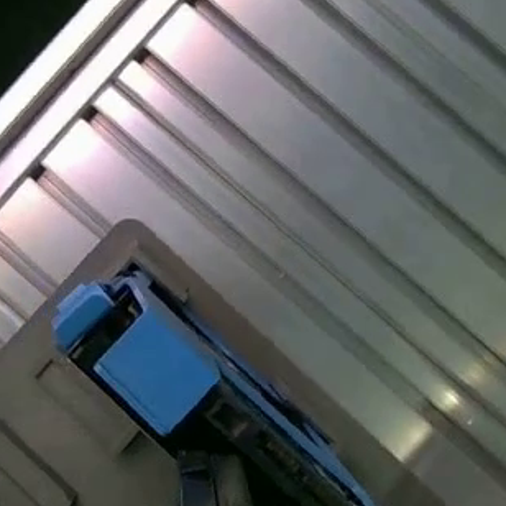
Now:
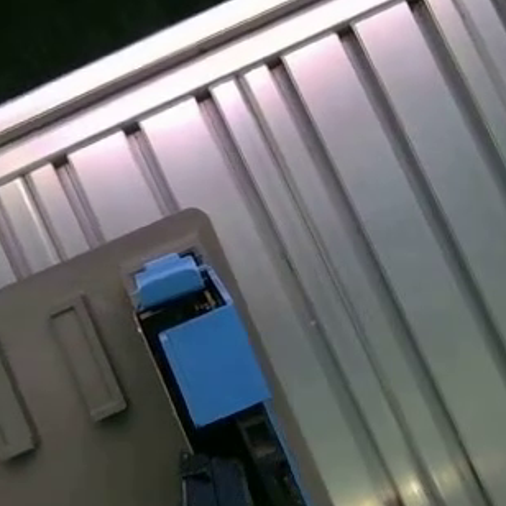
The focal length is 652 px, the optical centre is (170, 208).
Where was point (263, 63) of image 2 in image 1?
[131, 58]
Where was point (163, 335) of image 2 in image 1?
[97, 366]
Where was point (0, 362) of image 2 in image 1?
[8, 438]
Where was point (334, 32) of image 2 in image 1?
[183, 2]
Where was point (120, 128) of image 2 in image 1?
[27, 176]
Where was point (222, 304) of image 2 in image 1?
[141, 311]
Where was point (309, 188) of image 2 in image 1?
[223, 154]
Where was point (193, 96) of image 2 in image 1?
[80, 117]
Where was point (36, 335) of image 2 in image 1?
[32, 399]
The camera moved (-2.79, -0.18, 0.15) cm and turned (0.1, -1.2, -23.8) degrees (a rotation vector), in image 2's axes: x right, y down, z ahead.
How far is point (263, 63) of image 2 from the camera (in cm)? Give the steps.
Match in image 1: (131, 58)
Lens distortion: small
With the camera's turn undone = (131, 58) rotated by (-0.1, 1.2, 23.8) degrees = (208, 59)
Disparity in x = 208 - 263 = -55 px
Pixels from centre = 208 - 170 = 38 px
Depth = (focal length × move right - pixels from centre × move ahead) / disparity = (652 × (-2.79) - 38 × 0.15) / (-55) = (-1819.08 - 5.7) / (-55) = -1824.78 / (-55) = 33.2 cm
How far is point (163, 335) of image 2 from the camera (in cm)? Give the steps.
Match in image 1: (97, 366)
Lens distortion: small
With the camera's turn undone = (97, 366) rotated by (-0.1, 1.2, 23.8) degrees = (53, 327)
Disparity in x = 53 - 163 = -110 px
Pixels from centre = 53 - 170 = -117 px
Depth = (focal length × move right - pixels from centre × move ahead) / disparity = (652 × (-2.79) - (-117) × 0.15) / (-110) = (-1819.08 - (-17.55)) / (-110) = -1801.53 / (-110) = 16.4 cm
